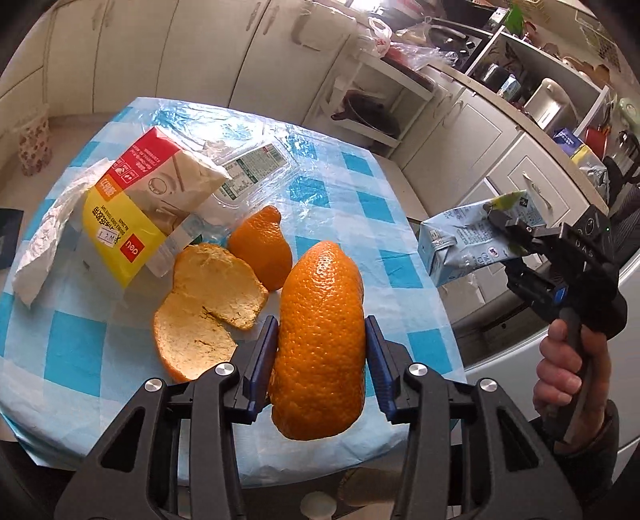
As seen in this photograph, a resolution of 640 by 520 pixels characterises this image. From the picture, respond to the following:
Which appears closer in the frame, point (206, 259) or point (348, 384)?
point (348, 384)

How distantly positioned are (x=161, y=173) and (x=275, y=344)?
5.84 inches

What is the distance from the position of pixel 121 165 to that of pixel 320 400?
0.702ft

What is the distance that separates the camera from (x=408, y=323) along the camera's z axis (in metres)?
0.253

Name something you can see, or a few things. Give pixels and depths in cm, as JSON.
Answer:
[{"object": "orange peel", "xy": [317, 340], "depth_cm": 9.8}]

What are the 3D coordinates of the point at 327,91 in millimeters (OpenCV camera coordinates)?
(40, -734, 890)

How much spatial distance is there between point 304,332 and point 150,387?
0.218 ft

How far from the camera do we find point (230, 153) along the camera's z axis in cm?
18.7

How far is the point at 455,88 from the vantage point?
68.5 cm

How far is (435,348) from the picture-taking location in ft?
0.803

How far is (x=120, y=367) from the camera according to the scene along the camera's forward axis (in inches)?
4.54

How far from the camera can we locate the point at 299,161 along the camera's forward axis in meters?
0.350

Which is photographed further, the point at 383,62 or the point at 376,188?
the point at 383,62

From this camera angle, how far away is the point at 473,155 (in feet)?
2.165

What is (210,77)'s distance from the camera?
755 millimetres

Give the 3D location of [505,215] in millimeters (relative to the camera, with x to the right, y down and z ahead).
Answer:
(160, -38, 164)

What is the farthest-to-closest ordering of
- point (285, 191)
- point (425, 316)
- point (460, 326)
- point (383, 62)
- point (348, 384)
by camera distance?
point (460, 326) > point (383, 62) > point (285, 191) > point (425, 316) > point (348, 384)

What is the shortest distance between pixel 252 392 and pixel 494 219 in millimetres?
208
